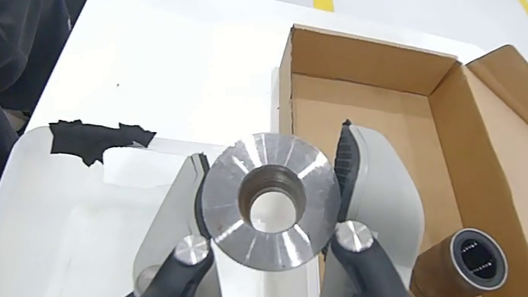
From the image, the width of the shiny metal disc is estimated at 1.6 inches.
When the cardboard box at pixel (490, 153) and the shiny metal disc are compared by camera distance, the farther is the cardboard box.
